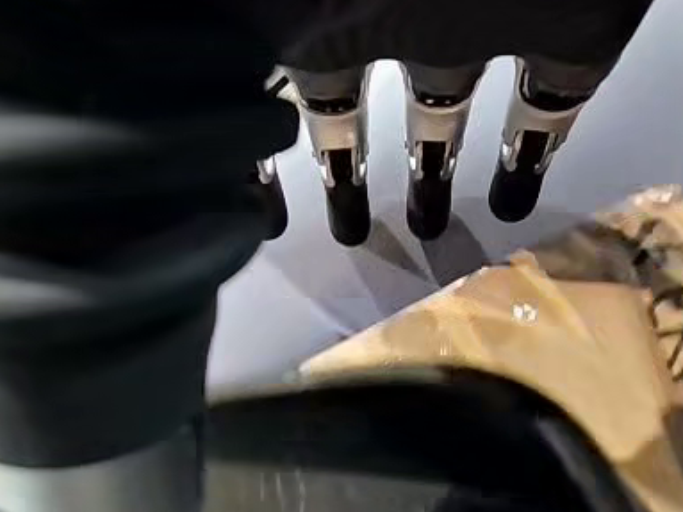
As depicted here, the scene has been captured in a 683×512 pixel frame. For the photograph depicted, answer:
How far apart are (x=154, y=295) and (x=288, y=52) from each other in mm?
30

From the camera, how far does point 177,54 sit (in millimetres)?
52

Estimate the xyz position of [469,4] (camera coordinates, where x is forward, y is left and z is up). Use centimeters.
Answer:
(7.7, -1.7, 3.2)

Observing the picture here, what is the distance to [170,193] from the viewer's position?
5.6cm

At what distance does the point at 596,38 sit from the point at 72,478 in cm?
9.0

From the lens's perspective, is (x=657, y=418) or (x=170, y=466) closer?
(x=170, y=466)

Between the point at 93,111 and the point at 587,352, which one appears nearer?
the point at 93,111

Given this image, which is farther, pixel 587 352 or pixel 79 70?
pixel 587 352

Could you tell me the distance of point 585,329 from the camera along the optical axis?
12.0cm

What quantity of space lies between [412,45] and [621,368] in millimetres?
77

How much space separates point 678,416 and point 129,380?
0.10 meters

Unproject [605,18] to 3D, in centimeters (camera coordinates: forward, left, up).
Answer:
(7.9, -3.7, 3.3)

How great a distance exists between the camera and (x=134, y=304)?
0.06m

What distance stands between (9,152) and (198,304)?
0.84 inches

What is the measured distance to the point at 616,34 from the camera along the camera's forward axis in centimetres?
8.3

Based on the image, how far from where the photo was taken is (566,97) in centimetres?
11.1

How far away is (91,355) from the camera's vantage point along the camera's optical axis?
0.188ft

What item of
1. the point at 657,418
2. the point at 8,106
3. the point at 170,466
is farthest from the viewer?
the point at 657,418

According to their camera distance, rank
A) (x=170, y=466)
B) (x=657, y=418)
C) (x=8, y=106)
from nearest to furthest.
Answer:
(x=8, y=106)
(x=170, y=466)
(x=657, y=418)

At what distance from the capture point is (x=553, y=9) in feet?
0.26

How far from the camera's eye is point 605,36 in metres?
0.08

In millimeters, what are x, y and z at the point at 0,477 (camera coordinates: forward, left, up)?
(64, 38, -25)

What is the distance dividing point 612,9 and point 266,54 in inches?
1.94
